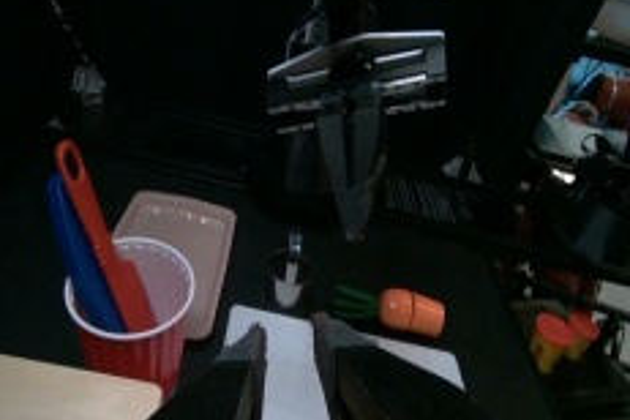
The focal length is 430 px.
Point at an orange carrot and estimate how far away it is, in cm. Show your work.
Pixel: (410, 309)
Edge pixels: (340, 296), (442, 318)
Size in the image = √((442 - 340)² + (318 - 296)²) = 104 px
Real size ≈ 11.3 cm
Distance from the camera = focal length × real size / size in the image = 430 × 11.3 / 104 = 46.7 cm
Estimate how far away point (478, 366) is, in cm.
47.2
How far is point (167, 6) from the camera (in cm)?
66.2
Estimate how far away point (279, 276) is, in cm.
48.4
